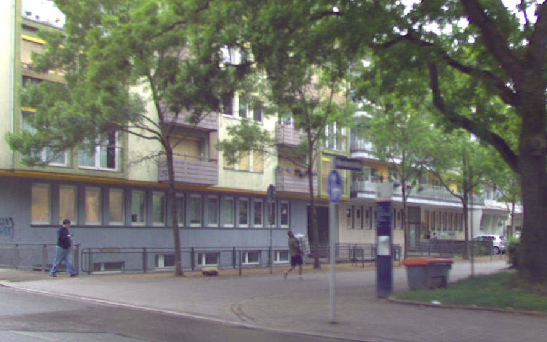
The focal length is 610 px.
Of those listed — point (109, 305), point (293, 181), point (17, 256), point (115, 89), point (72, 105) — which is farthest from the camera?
point (293, 181)

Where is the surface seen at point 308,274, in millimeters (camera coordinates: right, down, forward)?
(1444, 4117, 24616)

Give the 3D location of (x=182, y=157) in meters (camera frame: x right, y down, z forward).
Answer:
(-4.49, -0.61, 30.43)

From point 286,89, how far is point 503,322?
15.0 meters

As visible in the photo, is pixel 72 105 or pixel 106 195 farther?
pixel 106 195

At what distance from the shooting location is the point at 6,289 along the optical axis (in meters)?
16.6

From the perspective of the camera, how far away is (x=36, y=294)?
50.4 feet

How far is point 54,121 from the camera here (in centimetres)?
1728

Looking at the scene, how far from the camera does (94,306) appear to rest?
43.2 feet

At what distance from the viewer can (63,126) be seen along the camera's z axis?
17.3m

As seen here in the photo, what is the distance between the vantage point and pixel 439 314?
10.9m

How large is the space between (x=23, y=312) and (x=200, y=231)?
21694 millimetres

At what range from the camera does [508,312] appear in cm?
1060

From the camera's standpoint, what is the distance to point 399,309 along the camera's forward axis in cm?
1172

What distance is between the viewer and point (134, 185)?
28970mm

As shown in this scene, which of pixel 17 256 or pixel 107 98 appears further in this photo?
pixel 17 256

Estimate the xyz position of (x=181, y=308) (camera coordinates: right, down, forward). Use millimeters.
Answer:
(-1955, 2832, 12710)

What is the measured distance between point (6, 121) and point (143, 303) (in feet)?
46.2

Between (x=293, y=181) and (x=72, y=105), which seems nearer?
(x=72, y=105)

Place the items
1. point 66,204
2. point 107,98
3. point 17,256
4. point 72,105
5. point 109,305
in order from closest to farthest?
point 109,305, point 107,98, point 72,105, point 17,256, point 66,204

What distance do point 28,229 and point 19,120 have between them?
14.9 ft

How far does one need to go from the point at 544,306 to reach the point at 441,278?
4.65m

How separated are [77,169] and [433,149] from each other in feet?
53.0
